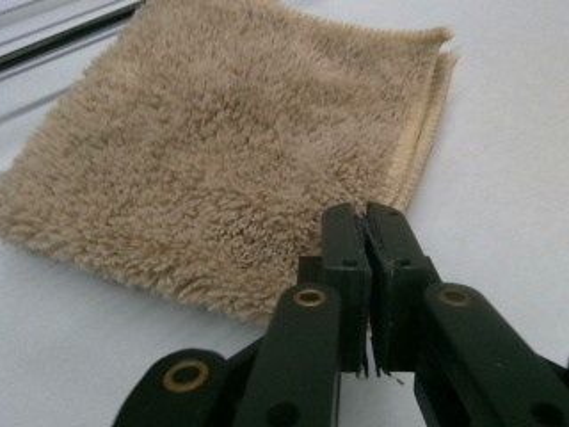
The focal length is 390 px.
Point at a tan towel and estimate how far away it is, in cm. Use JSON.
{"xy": [249, 116], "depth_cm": 14.1}
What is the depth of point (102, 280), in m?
0.124
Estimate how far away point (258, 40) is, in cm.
15.5
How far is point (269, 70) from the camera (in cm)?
14.9
